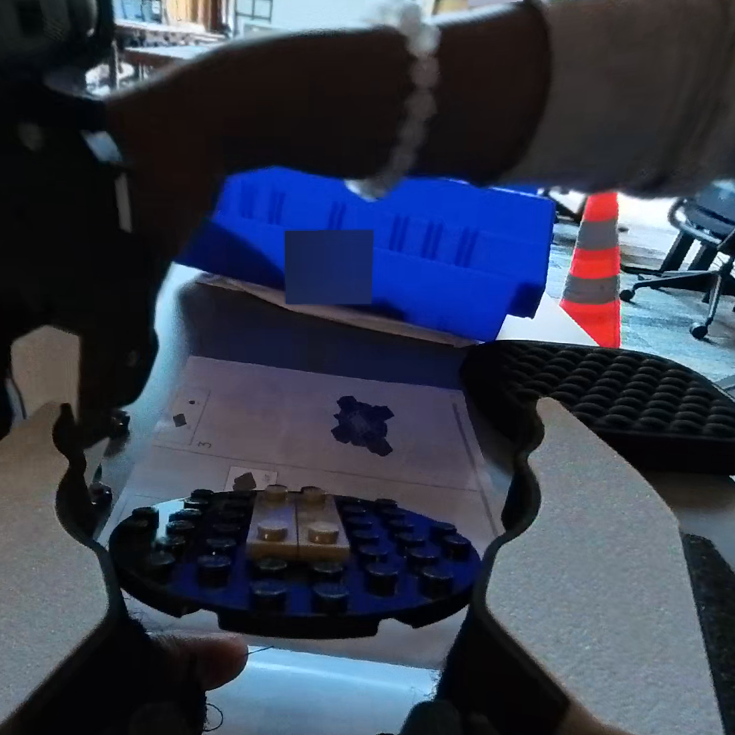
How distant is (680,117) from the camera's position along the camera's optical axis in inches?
11.36

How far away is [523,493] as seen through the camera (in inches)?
3.82

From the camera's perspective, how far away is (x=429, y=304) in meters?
0.41

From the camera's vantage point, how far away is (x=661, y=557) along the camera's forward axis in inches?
3.25

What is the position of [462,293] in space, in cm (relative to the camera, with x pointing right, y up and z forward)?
(6.2, 4.9, 40.4)

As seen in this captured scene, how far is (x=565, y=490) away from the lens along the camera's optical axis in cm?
9.5

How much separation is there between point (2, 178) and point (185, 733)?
0.15 meters

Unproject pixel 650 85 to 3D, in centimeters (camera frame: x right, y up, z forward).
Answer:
(12.3, 12.3, 27.9)

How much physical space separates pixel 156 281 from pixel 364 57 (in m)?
0.13

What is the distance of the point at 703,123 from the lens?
0.29 metres

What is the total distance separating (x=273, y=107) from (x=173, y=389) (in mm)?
159

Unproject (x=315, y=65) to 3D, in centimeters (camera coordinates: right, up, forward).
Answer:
(-2.3, 11.5, 22.1)

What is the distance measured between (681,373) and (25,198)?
1.353 ft

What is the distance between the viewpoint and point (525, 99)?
26.7cm

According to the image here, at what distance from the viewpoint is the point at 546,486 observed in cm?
9.6

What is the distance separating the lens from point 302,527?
0.325ft
